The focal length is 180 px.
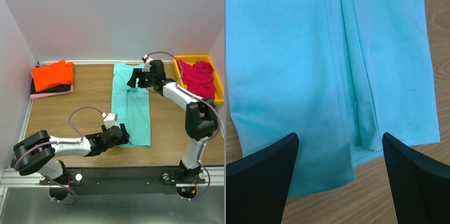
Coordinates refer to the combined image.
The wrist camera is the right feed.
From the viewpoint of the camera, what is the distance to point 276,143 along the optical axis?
121mm

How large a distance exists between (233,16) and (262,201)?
134 mm

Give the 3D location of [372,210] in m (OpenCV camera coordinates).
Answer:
(0.039, 0.113, 0.207)

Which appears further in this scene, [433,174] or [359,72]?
[359,72]

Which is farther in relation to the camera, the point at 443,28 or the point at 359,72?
the point at 443,28

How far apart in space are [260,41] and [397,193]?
152 millimetres

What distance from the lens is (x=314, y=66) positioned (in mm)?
171

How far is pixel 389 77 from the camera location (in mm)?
209

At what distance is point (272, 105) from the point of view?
154 millimetres

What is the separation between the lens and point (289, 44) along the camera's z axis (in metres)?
0.163

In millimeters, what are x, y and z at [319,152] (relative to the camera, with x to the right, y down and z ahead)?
(-16, 36, 164)

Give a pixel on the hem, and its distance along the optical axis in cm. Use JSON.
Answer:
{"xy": [322, 180], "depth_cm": 16.5}

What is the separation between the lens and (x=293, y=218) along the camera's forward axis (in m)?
0.169

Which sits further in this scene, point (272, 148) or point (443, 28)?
point (443, 28)

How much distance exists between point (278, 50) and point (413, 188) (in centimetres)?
14.3

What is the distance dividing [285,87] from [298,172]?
0.073 m

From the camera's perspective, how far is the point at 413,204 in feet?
0.265

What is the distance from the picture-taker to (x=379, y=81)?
20.3 centimetres
